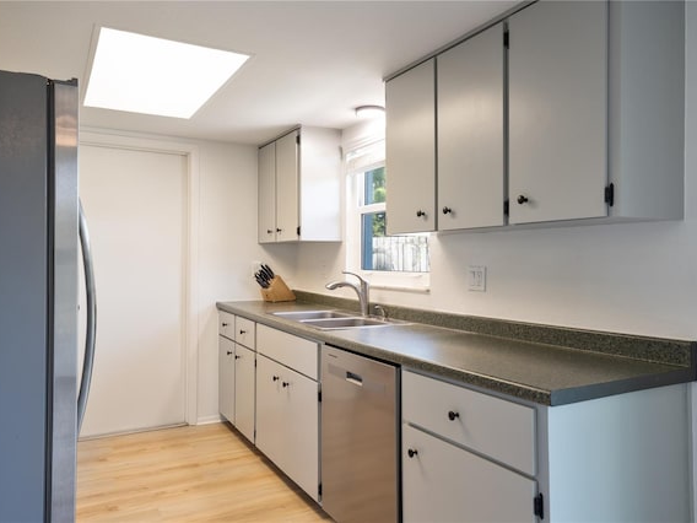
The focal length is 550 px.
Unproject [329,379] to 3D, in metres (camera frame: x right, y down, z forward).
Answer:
(-0.08, 0.52, 2.40)

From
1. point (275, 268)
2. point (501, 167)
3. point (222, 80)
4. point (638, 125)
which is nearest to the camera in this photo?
point (638, 125)

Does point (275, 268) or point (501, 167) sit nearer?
point (501, 167)

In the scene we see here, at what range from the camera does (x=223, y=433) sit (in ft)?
12.4

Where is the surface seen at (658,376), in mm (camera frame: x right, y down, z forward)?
(874, 324, 1529)

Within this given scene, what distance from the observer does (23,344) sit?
1.31m

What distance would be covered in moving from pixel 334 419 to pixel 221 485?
0.98 meters

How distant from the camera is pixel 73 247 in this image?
136 centimetres

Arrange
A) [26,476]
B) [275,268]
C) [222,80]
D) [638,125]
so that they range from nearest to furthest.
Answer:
1. [26,476]
2. [638,125]
3. [222,80]
4. [275,268]

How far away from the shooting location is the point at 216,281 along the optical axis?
13.4 feet

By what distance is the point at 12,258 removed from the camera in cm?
130

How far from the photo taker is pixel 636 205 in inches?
61.4

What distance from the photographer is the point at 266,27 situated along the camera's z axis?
207cm

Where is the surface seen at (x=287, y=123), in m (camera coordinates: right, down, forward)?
(-0.39, -0.88, 3.49)

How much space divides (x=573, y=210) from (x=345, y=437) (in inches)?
51.3

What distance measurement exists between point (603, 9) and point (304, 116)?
2.00 m

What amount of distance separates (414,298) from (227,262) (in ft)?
5.95

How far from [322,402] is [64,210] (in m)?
1.48

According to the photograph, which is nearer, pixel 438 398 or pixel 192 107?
pixel 438 398

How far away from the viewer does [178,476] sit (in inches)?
120

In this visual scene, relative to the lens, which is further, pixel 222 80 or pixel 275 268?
pixel 275 268

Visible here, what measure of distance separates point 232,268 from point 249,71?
191cm

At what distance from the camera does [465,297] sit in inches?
98.0
